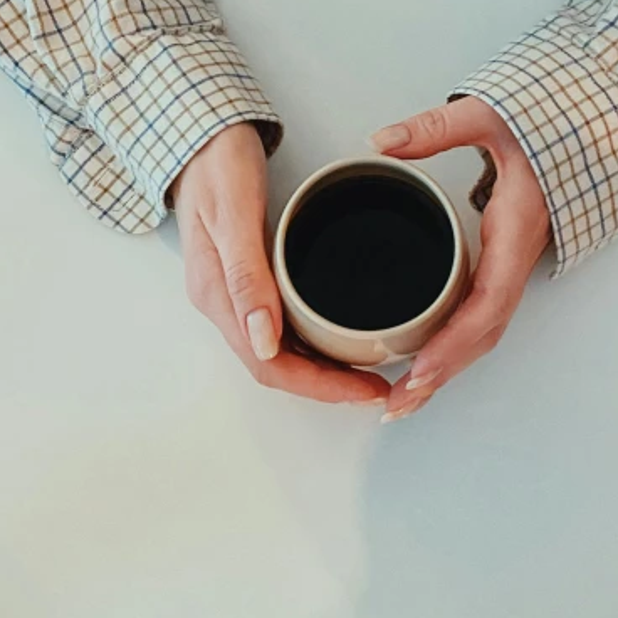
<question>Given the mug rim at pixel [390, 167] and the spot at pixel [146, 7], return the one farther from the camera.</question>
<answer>It would be the spot at pixel [146, 7].</answer>
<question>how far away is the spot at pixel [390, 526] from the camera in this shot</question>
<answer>68.7 centimetres.</answer>
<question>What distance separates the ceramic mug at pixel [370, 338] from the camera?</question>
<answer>I'd estimate 61.4 centimetres.</answer>
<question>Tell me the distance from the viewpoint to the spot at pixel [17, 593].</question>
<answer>Somewhere near 68.3 centimetres.</answer>
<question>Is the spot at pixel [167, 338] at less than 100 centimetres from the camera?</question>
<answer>Yes</answer>
